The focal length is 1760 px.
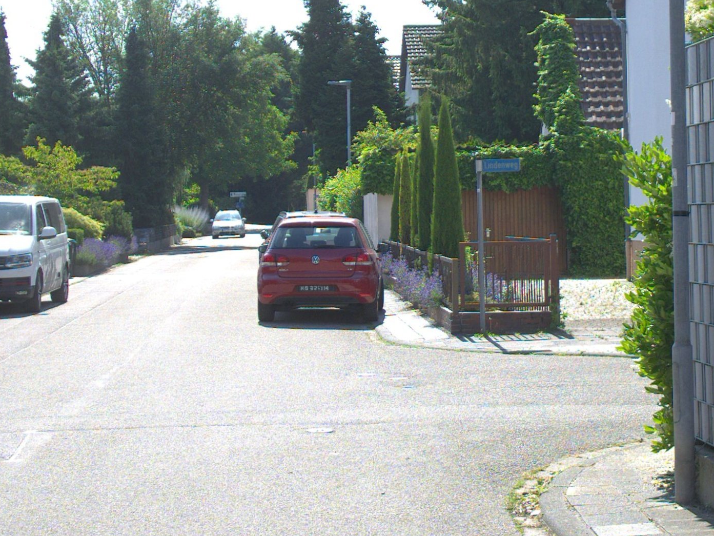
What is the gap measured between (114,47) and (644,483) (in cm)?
6563

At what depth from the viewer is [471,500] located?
9451mm

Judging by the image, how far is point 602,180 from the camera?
117 feet

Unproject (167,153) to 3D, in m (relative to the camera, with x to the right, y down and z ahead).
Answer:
(-7.55, -4.52, 69.78)

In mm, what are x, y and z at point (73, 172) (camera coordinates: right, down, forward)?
(-9127, -3044, 56530)

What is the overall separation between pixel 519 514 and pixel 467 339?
12.1m

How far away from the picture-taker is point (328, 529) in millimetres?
8680

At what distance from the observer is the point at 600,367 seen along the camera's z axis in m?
17.3

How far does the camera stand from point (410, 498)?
950 centimetres

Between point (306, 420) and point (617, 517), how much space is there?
4.77 meters

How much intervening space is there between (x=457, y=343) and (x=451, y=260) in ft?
12.6

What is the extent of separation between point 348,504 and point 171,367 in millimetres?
8655

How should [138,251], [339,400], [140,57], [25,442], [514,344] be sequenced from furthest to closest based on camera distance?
[140,57] → [138,251] → [514,344] → [339,400] → [25,442]

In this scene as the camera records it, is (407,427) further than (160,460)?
Yes

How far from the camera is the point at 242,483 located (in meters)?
10.0

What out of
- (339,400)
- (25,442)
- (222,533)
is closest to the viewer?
(222,533)

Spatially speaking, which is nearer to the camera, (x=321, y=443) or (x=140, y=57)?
(x=321, y=443)

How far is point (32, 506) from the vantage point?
30.5 feet

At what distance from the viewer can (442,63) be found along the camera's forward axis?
75800mm

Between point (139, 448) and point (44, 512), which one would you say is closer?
point (44, 512)

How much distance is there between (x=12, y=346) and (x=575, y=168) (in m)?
16.9

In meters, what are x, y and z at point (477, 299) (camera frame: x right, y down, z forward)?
(1.50, 0.39, 21.81)

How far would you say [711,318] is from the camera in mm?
8988
